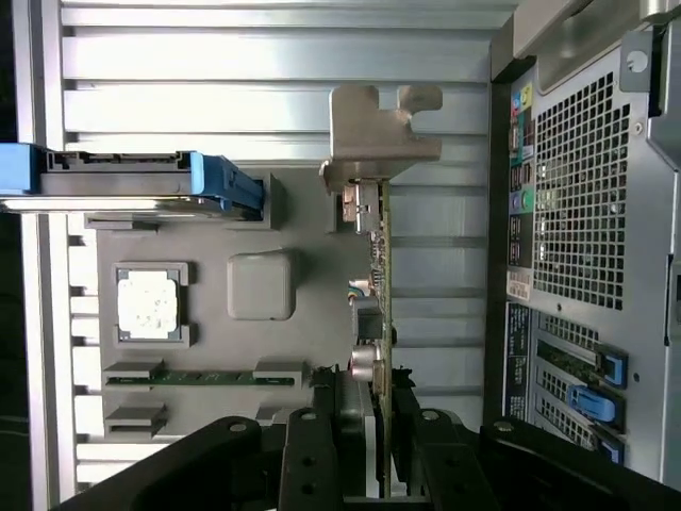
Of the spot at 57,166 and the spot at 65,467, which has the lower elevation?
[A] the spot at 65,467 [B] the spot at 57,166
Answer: A
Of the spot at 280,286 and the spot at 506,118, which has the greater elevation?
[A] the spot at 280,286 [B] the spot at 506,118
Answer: A
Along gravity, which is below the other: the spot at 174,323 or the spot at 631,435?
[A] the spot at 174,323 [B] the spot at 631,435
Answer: A
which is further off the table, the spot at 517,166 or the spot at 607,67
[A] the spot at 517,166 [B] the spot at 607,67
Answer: B
